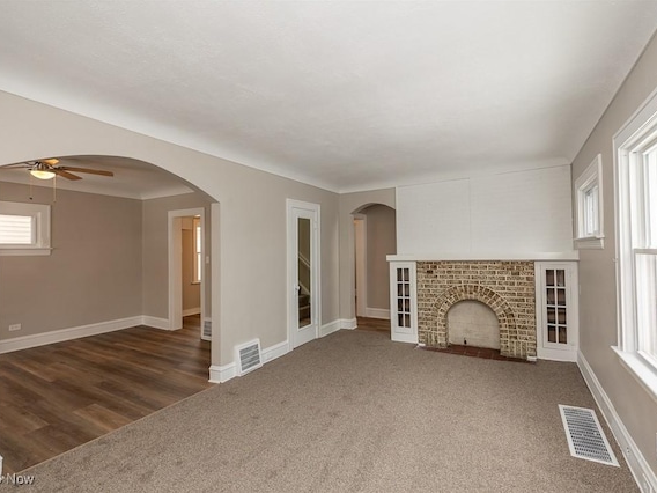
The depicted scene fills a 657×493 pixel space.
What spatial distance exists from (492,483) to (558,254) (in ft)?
9.99

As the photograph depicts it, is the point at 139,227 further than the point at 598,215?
Yes

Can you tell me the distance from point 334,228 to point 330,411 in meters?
3.49

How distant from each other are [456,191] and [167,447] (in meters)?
4.53

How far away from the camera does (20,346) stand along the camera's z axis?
5.08 meters

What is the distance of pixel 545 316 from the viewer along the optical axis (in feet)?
13.7

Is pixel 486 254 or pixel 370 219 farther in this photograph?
pixel 370 219

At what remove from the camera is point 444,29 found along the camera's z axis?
1.70m

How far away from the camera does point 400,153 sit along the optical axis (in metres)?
3.91

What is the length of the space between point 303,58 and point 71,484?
2948 millimetres

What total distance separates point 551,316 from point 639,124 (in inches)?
120

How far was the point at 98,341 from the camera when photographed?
5414 mm

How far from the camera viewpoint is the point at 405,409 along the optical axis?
293 cm

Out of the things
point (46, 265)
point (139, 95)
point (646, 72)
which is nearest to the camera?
point (646, 72)

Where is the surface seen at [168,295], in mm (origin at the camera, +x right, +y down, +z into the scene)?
(-2945, 906, 6219)

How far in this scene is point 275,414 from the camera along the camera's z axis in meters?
2.89

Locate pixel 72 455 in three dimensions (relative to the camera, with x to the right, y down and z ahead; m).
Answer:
(-1.79, 1.46, 2.39)

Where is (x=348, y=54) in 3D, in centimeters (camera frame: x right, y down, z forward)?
(12, -112, 192)

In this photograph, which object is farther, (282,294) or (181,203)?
(181,203)

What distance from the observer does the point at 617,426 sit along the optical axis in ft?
7.56

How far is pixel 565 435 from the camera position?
241cm

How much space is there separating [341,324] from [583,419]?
385 centimetres

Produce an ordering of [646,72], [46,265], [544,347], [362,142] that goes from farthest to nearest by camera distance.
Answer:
[46,265] → [544,347] → [362,142] → [646,72]
